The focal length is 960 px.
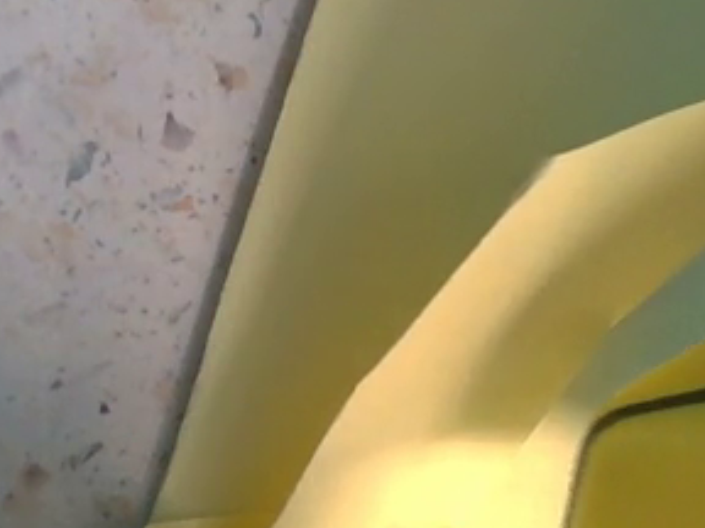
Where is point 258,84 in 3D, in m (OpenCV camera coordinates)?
(-0.008, -0.015, 0.085)

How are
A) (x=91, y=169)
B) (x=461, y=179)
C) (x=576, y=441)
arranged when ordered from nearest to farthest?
(x=91, y=169), (x=461, y=179), (x=576, y=441)

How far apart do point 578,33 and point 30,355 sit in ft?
0.22

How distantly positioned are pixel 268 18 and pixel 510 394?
0.145 ft

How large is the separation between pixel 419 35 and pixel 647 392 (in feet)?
0.13

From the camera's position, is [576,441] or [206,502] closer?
[206,502]

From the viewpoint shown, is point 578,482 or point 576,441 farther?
point 576,441

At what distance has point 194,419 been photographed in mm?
82

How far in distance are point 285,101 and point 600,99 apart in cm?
3.8

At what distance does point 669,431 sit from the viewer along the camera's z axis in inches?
3.09

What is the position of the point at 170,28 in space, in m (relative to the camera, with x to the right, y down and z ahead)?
(-0.015, -0.019, 0.078)

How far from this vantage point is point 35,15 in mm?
70

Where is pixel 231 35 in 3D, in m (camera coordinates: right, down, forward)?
(-0.010, -0.019, 0.082)

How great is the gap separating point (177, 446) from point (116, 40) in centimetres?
3.4

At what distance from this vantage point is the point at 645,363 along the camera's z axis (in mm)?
138

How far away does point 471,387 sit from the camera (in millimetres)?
94

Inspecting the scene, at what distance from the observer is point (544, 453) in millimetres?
110

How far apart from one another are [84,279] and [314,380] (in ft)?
0.09

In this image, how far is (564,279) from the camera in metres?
0.10

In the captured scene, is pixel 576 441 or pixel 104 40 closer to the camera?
pixel 104 40

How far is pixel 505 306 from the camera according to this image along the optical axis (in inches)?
3.69

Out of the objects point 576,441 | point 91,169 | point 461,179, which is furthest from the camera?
point 576,441

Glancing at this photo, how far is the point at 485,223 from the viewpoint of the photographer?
0.317 ft
